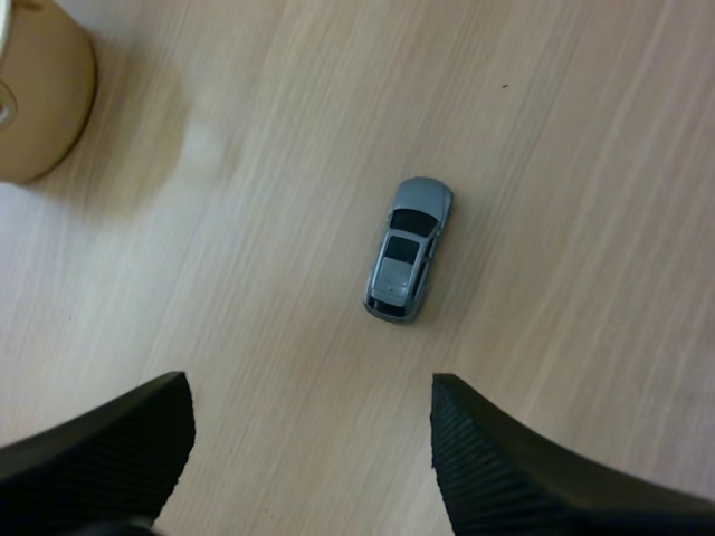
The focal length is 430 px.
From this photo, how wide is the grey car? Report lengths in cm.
2.3
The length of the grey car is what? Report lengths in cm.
6.6
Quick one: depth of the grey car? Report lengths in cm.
18.6
